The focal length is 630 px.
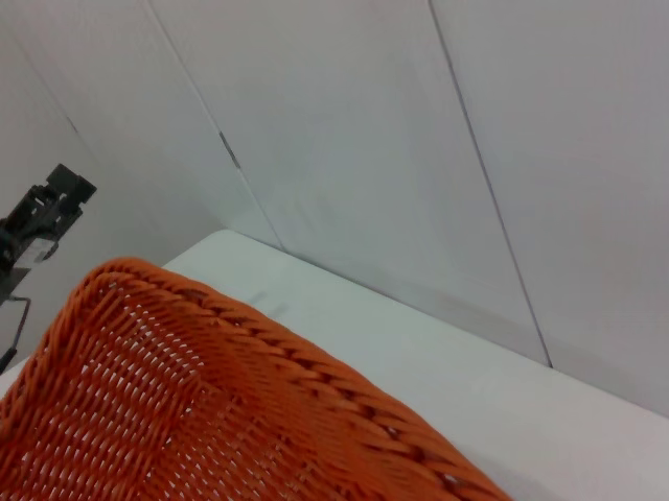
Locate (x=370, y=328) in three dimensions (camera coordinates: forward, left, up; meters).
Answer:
(0.572, -0.026, -0.069)

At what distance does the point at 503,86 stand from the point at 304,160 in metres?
0.251

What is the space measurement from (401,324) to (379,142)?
193mm

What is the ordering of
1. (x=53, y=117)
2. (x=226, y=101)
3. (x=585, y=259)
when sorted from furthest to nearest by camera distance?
(x=53, y=117)
(x=226, y=101)
(x=585, y=259)

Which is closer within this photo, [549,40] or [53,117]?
[549,40]

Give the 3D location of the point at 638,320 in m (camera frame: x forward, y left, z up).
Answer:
(0.344, -0.159, -0.037)

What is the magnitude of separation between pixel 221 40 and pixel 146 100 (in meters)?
0.273

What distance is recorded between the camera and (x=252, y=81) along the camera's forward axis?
1.677ft

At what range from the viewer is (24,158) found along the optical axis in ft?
3.645

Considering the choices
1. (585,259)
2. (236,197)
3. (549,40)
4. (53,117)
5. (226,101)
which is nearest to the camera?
(549,40)

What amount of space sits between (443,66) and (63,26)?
0.654m

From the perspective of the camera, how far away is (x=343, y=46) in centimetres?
38.5

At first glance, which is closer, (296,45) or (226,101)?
(296,45)

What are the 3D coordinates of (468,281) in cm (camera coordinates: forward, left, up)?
(45.6, -9.2, -2.1)

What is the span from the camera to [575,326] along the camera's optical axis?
1.285 feet

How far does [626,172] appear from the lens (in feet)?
0.931

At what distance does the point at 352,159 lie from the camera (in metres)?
0.466

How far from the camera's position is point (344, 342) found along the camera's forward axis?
57.0 centimetres

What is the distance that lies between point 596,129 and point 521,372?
0.226m

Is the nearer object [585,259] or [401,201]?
[585,259]

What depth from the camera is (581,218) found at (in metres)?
0.325

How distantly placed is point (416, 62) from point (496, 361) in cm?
24.0

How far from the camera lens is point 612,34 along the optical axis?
0.247 metres
